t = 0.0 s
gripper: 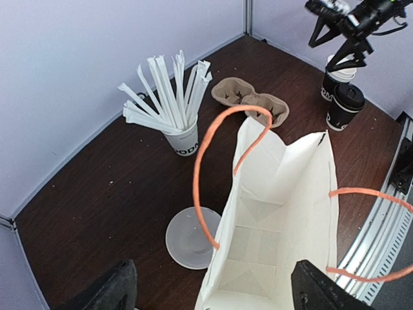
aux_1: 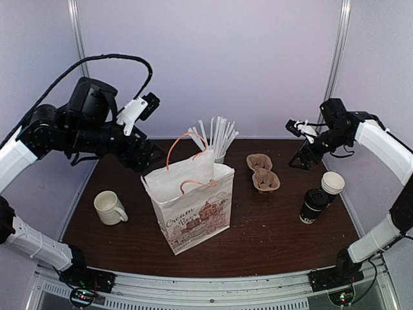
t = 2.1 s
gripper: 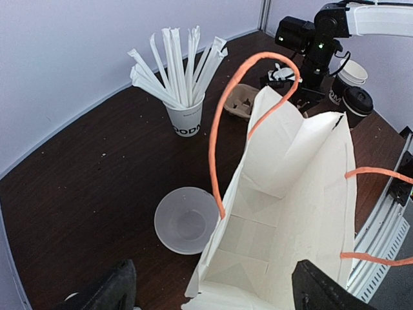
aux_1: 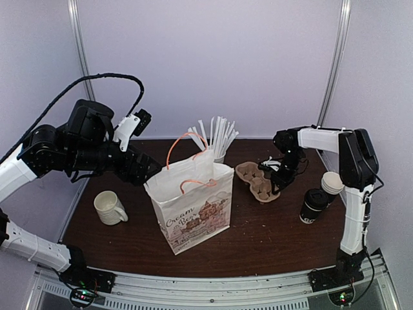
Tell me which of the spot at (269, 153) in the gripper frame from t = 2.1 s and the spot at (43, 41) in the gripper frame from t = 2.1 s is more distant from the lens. the spot at (43, 41) in the gripper frame from t = 2.1 s
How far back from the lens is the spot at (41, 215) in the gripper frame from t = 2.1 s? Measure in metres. 0.399 m
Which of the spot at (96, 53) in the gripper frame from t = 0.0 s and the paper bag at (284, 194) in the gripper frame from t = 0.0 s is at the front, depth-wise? the paper bag at (284, 194) in the gripper frame from t = 0.0 s
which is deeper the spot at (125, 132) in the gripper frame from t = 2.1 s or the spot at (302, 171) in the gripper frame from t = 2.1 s the spot at (125, 132) in the gripper frame from t = 2.1 s
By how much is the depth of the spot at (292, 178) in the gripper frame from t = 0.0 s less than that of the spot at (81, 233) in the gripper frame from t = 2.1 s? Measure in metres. 0.077 m
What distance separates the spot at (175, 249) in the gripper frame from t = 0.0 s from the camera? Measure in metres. 0.383 m
